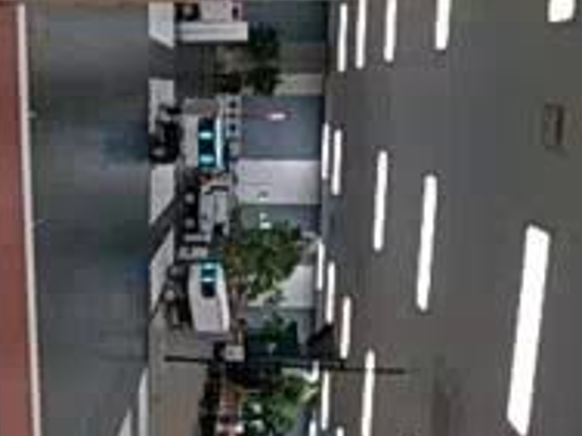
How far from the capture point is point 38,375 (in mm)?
3259

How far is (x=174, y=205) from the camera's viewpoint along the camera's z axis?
8.49m

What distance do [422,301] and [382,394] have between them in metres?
2.06

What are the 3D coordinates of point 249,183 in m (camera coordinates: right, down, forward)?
(-0.644, -0.497, 9.874)

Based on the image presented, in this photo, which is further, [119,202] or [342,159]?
[342,159]

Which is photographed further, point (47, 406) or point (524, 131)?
point (524, 131)

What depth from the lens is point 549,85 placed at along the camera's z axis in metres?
4.16

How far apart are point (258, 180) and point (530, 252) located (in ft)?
19.61

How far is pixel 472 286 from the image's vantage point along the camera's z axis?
212.49 inches

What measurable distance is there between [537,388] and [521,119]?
1.65m

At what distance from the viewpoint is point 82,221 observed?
403.7 cm

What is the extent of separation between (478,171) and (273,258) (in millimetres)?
4223

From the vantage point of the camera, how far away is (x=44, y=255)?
330.1cm

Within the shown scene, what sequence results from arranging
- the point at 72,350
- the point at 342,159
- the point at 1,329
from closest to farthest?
the point at 1,329
the point at 72,350
the point at 342,159

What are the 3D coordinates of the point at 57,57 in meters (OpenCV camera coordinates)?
(-1.249, -0.867, 3.434)

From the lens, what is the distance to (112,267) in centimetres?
495.3

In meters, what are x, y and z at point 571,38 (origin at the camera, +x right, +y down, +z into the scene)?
(1.450, -0.954, 3.884)

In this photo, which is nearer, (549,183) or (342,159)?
(549,183)

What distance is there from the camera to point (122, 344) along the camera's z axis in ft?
17.53

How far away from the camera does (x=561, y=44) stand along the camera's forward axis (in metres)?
4.02

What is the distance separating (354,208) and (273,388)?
4.19 metres

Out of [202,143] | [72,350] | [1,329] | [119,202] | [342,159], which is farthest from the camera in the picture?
[342,159]

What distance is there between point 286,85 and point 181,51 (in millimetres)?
1719
